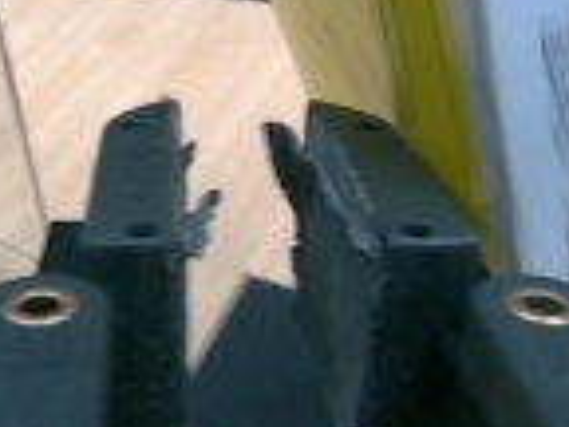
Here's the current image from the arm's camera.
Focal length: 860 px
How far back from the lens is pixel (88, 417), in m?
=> Pixel (88, 417) sits about 0.060 m away.
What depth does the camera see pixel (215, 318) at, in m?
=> Depth: 0.348 m.
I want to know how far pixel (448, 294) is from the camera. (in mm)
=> Around 86 mm.
